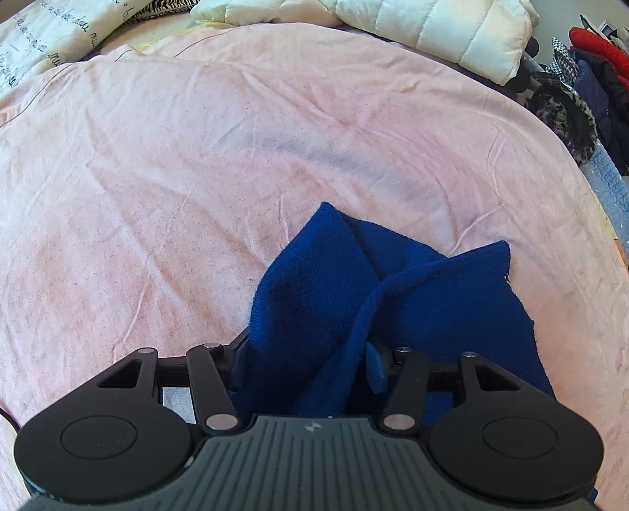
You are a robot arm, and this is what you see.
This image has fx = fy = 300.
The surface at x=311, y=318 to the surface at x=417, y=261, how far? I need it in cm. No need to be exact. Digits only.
7
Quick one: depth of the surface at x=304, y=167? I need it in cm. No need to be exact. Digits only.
19
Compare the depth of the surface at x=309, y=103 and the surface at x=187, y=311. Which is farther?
surface at x=309, y=103
